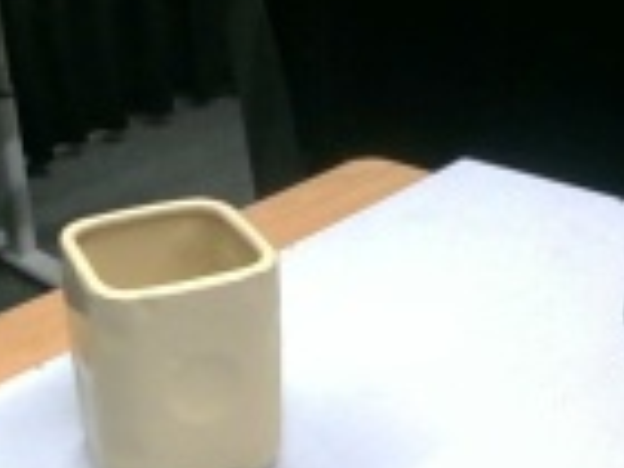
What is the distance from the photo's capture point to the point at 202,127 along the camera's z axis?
9.206ft

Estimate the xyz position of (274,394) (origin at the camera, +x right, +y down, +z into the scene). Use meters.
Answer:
(-0.018, 0.068, 0.419)

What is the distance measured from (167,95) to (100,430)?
2489 mm

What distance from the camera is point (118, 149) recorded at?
2.65 meters

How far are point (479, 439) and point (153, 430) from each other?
0.16 metres

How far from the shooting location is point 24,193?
1.96 meters

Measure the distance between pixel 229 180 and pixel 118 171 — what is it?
12.35 inches

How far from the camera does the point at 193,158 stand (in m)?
2.59

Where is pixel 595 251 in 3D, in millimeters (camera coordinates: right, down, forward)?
(172, 10, 638)

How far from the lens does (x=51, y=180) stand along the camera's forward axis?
2.46 m

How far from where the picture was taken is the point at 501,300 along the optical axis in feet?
1.92

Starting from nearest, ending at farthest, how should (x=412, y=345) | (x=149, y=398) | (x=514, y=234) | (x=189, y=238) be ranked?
(x=149, y=398) → (x=189, y=238) → (x=412, y=345) → (x=514, y=234)

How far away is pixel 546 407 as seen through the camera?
0.49 m

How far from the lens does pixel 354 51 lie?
170.2 cm

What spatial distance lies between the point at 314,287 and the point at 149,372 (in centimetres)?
23.1

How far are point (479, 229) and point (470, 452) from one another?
0.788 ft

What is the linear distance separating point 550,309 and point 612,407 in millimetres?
93

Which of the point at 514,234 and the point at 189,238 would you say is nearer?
the point at 189,238

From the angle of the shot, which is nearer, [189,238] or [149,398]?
[149,398]

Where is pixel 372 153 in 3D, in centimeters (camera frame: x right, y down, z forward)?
(10.3, -15.0, 183.8)

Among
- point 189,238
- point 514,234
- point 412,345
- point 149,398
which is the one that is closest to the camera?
point 149,398

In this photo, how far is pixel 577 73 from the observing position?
148.1 cm
